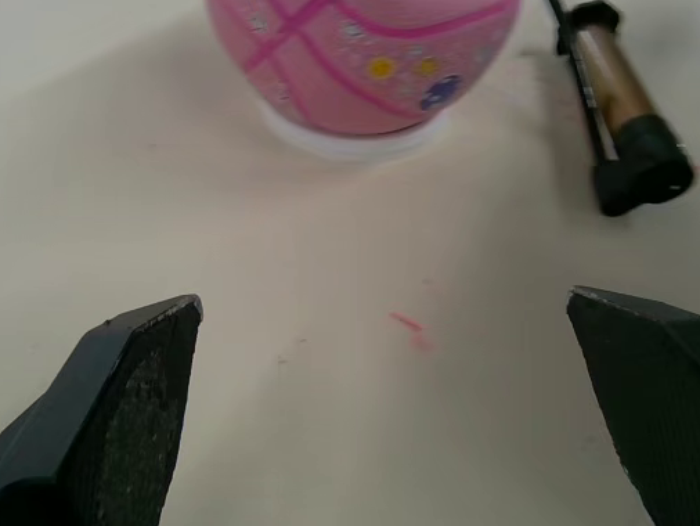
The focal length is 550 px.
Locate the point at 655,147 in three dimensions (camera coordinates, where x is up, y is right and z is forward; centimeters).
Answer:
(5.7, 15.1, 27.3)

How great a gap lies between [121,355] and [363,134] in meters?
0.23

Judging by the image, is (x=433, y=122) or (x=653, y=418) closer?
(x=653, y=418)

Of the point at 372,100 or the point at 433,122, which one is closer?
the point at 372,100

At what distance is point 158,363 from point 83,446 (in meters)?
0.02

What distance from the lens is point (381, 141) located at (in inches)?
11.58

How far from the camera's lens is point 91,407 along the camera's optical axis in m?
0.06

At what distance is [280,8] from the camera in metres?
0.22

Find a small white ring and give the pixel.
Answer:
(347,143)

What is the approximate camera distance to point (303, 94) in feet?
0.81

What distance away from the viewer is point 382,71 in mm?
229

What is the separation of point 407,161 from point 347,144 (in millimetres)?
36

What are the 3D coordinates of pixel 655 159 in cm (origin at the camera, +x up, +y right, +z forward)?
(5.0, 14.7, 26.7)

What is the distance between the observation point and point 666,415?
0.07 metres

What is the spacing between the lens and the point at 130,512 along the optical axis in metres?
0.07

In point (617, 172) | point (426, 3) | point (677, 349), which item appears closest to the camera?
point (677, 349)

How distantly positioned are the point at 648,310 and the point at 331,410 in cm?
12.9

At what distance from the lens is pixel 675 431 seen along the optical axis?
0.239 feet
